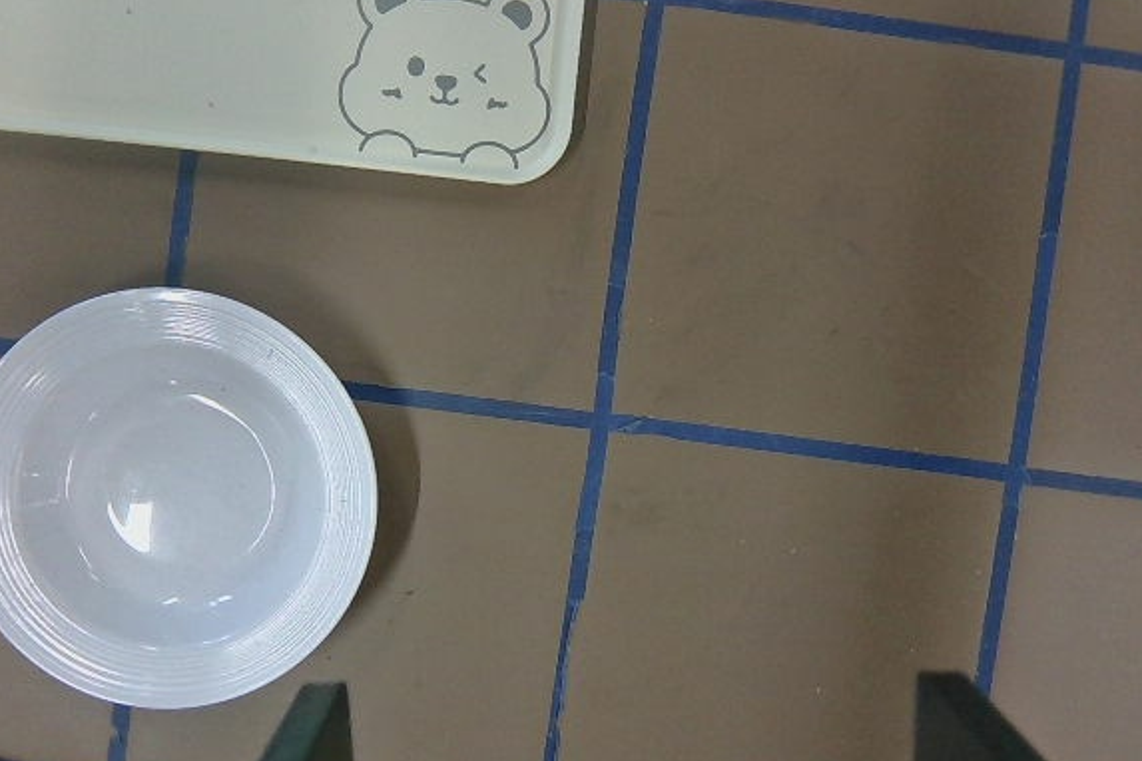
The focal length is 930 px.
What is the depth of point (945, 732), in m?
0.135
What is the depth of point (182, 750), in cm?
52.1
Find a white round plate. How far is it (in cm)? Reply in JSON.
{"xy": [166, 483], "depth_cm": 50.8}
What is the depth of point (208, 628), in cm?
50.2
